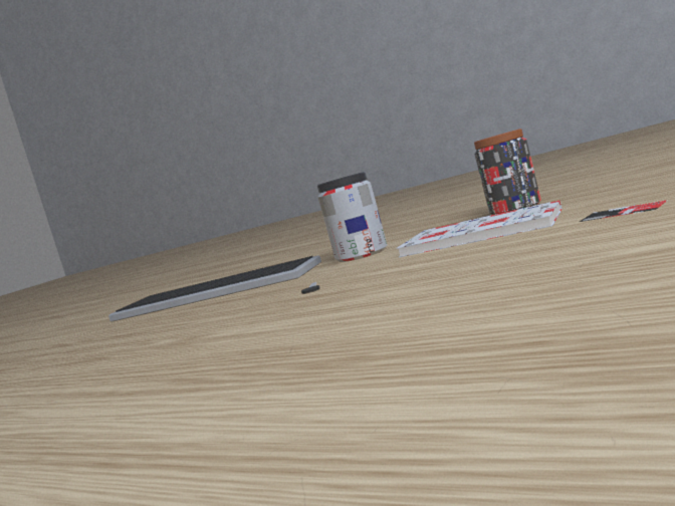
The distance between the lens and the book @ <483, 228> is 82.0 cm.
Seen from the camera, the spot at <480, 154> lies at a depth of 102.1 cm.
Looking at the card @ <624, 211> and the jar @ <506, 172>, the camera sits closer to the card.
From the camera's viewpoint, the closer of the spot at <122, 310> and the spot at <217, 272> is the spot at <122, 310>.
Taking the spot at <601, 368> as the reference, the spot at <343, 181> is farther away by 64.7 cm.
From the lens, the spot at <230, 277> is about 106.0 cm away.
